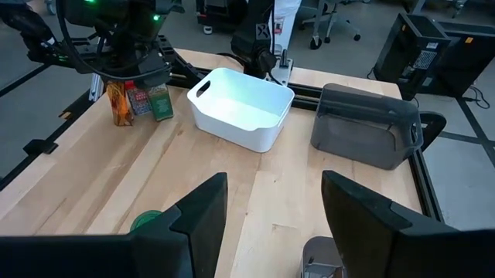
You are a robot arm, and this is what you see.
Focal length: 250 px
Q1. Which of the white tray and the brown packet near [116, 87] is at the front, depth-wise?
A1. brown packet

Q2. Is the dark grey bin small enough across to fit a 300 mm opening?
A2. Yep

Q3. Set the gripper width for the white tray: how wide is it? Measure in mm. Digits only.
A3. 202

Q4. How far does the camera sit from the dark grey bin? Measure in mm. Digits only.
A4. 522

